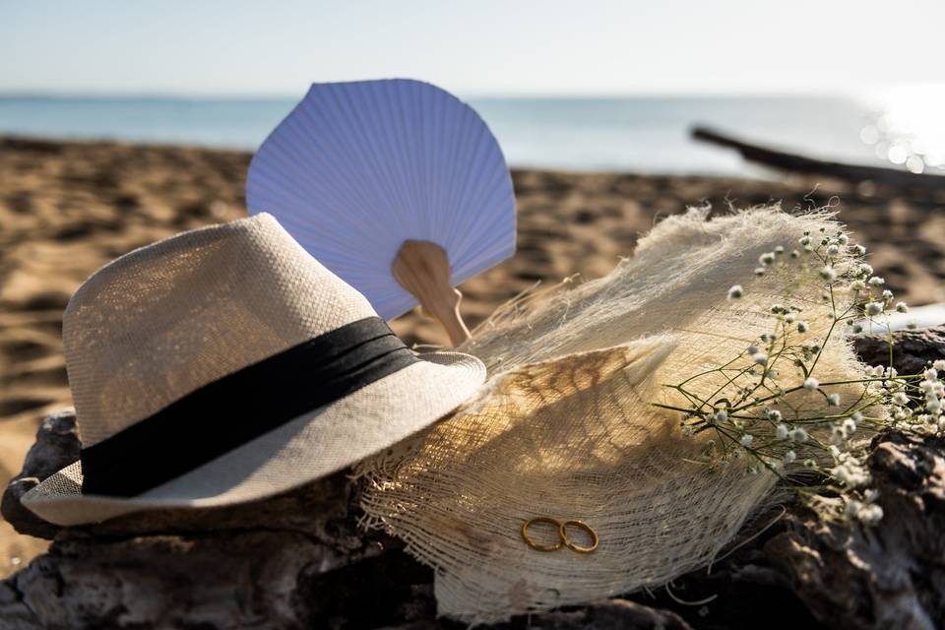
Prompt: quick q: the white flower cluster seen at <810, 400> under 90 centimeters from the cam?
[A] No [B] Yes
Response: [B] Yes

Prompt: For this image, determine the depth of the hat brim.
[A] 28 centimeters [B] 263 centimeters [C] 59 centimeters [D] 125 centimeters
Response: [C] 59 centimeters

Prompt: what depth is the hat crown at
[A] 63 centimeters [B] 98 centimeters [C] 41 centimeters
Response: [A] 63 centimeters

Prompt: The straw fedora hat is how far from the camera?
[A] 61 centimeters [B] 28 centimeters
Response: [A] 61 centimeters

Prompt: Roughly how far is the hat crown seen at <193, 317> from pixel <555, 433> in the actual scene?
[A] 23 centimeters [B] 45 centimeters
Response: [A] 23 centimeters

